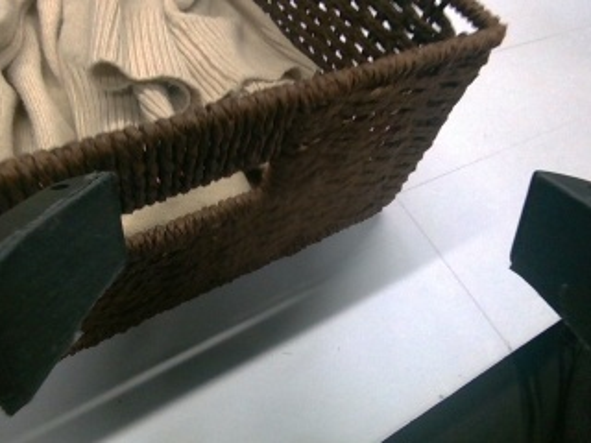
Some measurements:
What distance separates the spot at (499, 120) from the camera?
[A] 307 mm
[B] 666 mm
A
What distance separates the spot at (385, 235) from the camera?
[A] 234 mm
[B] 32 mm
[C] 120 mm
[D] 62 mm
A
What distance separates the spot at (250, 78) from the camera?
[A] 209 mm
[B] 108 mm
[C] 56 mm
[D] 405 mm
A
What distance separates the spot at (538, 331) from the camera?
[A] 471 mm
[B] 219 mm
B
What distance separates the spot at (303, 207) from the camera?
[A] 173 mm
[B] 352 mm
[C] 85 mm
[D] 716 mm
A
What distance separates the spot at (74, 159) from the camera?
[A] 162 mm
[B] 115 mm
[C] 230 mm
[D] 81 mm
D
